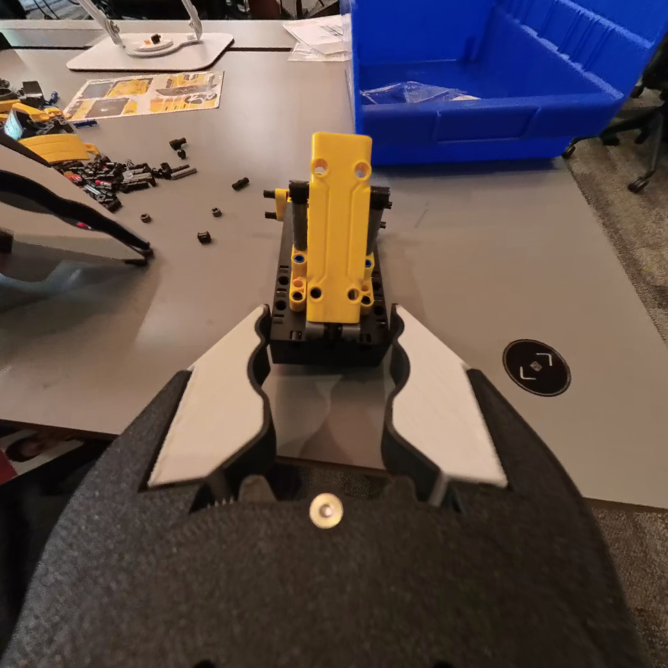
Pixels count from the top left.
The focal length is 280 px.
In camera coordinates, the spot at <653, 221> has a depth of 50.4 in.
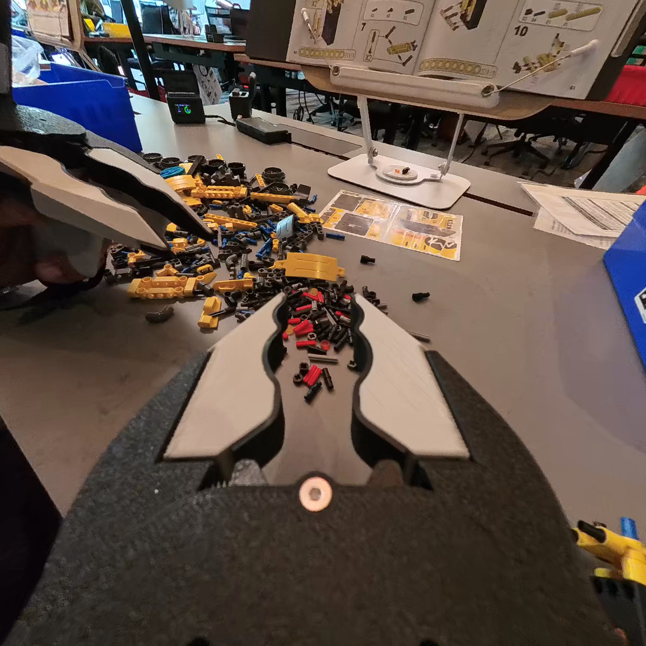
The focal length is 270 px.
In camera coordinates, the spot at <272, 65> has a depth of 76.1 in.
